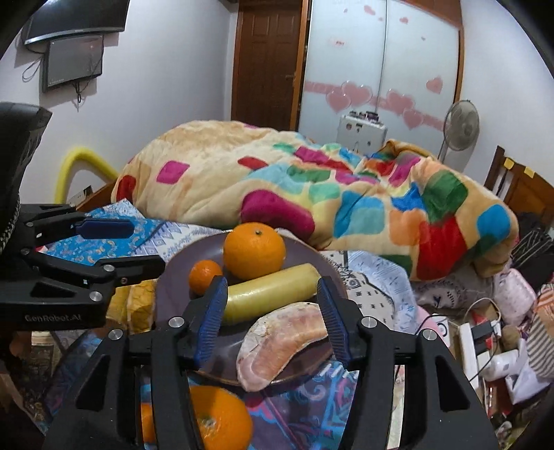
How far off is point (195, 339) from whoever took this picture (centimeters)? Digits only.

6.5

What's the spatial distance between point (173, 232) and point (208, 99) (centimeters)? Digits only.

237.0

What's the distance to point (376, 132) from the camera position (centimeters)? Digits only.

131.6

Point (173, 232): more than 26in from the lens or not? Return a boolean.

false

